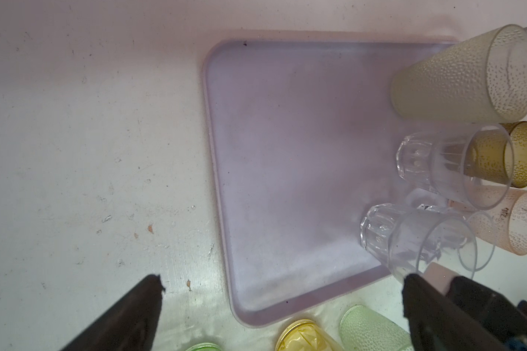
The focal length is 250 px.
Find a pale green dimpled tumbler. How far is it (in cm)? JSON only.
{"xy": [374, 340], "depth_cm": 25.8}
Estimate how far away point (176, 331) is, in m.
0.237
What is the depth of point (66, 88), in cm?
19.6
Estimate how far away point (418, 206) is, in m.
0.342
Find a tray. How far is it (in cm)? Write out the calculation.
Location: (308, 130)
Edge pixels: (322, 301), (326, 42)
Span in pixels = sqrt((326 - 322)^2 + (301 - 42)^2) = 259 px
True span: about 27.3 cm
Distance = focal length * true span / span in pixels = 250 * 27.3 / 259 = 26.4 cm
